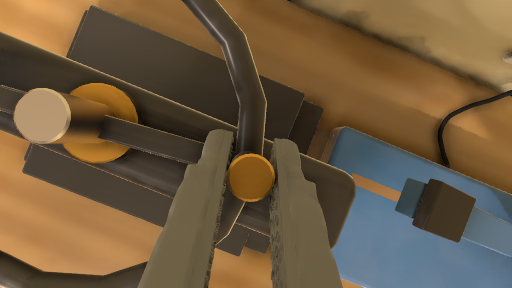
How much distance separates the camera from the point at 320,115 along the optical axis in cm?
44.6

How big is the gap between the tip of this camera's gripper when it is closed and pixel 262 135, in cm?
1.3

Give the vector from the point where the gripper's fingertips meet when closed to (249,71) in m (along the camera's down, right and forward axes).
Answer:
(-0.039, -0.001, 0.006)

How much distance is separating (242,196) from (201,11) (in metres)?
0.097

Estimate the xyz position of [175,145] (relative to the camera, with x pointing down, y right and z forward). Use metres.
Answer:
(0.001, -0.040, 0.175)

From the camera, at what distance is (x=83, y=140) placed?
164 millimetres

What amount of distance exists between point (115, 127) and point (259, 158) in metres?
0.083

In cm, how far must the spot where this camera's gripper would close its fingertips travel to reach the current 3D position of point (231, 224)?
3.9

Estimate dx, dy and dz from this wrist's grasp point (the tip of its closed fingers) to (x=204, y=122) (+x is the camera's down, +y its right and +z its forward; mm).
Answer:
(-16, -28, 39)

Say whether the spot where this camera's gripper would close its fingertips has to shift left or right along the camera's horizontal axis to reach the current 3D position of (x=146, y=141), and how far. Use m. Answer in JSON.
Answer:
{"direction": "left", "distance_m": 0.052}

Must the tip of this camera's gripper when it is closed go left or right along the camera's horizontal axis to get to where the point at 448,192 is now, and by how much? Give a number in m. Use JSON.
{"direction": "right", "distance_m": 0.150}

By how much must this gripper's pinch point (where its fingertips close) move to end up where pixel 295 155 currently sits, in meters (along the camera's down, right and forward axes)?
(0.002, 0.019, -0.018)

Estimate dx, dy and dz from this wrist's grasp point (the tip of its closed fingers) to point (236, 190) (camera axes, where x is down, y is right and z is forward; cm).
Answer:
(1.4, -0.5, -3.7)

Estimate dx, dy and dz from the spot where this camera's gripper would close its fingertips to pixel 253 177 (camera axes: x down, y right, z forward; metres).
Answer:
(0.009, 0.001, -0.037)

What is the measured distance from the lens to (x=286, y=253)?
0.094 m

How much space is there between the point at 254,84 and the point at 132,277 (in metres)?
0.112

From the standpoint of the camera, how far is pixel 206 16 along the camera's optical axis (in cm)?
17.4

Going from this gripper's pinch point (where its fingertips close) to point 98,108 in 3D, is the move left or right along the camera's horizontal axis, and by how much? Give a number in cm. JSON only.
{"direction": "left", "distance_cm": 7.4}

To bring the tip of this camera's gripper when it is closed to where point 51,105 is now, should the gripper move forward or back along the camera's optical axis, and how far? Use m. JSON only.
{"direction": "back", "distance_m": 0.030}

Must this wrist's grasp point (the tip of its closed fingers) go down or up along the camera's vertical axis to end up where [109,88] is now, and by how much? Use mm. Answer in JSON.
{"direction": "up", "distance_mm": 33}
